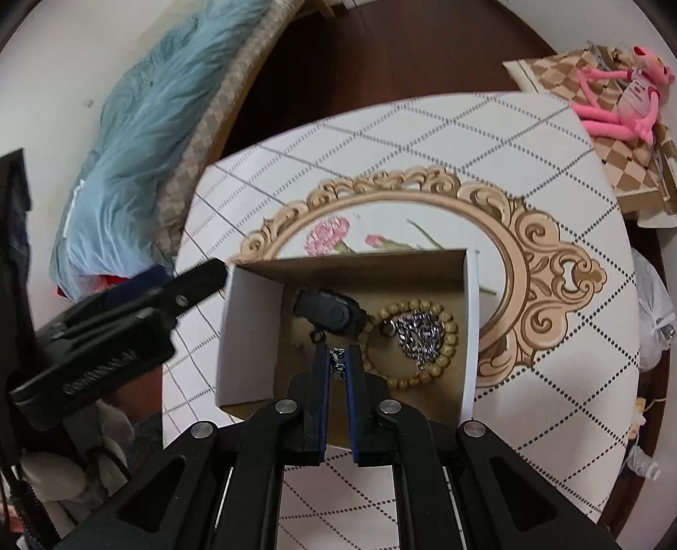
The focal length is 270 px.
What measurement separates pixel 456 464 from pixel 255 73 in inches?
40.47

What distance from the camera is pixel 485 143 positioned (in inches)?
8.45

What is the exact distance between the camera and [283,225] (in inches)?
11.56

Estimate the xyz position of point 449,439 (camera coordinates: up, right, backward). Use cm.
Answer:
(-4.7, 3.2, -6.3)

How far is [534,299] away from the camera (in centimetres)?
16.8

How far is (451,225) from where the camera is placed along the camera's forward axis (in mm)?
213

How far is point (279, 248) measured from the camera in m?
0.287

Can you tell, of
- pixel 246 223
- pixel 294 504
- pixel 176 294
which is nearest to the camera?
pixel 176 294

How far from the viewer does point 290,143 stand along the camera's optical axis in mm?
329

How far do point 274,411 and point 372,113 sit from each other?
1.052 feet

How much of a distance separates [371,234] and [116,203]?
1.494ft

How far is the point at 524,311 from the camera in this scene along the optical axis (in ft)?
0.557

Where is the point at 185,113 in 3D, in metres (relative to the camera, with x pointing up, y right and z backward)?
(0.370, -0.345, -0.466)

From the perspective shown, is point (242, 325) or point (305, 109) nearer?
point (242, 325)

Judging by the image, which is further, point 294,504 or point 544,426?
point 294,504

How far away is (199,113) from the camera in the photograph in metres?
0.509

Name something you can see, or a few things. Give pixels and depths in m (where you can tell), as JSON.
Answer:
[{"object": "white bag", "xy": [655, 324]}, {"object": "wooden bead bracelet", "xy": [445, 350]}, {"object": "white cardboard box", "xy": [246, 332], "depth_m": 0.217}, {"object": "thin silver chain", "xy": [337, 359]}]

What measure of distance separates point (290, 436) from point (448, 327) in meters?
0.152
